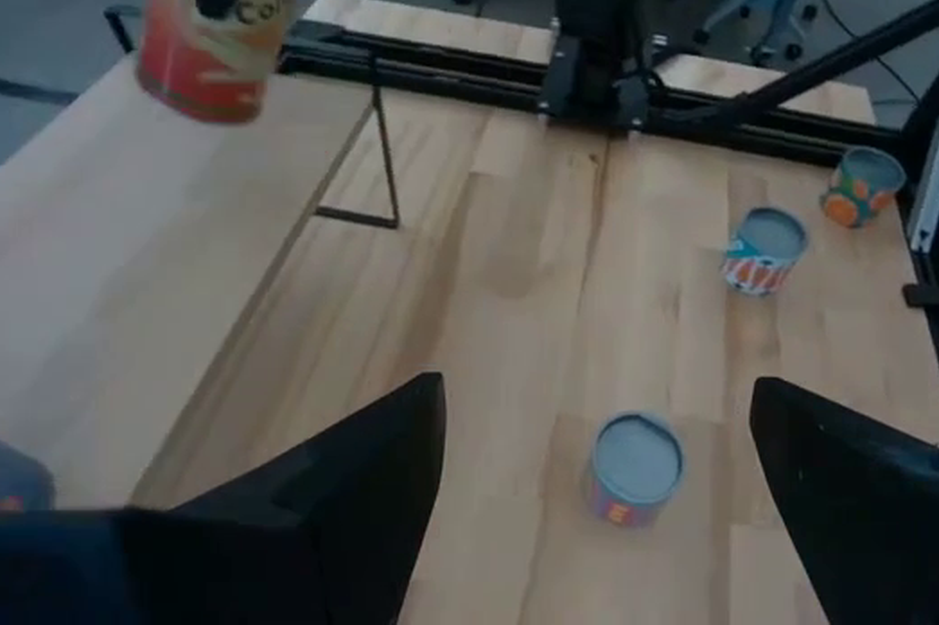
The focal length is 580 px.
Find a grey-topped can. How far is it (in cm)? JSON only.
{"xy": [636, 467], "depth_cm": 39.4}
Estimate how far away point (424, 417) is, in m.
0.090
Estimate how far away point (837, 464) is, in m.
0.081
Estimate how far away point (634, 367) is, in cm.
50.2
